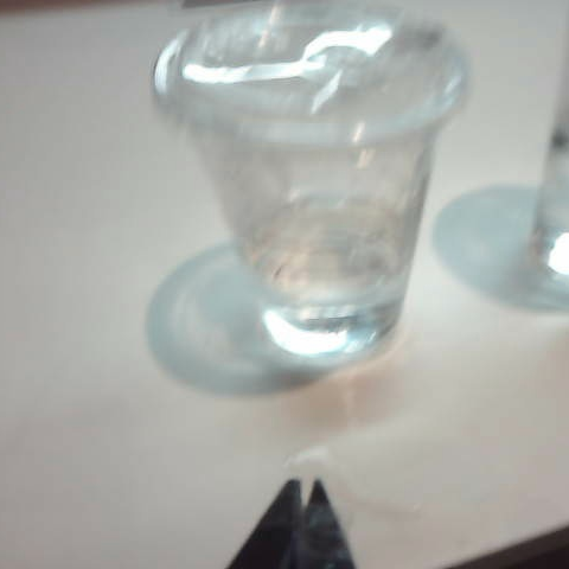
Self-check: in my camera frame, up or down to aim at the cup near 314,106? In the camera picture, the vertical way to aim at the cup near 314,106 is up.
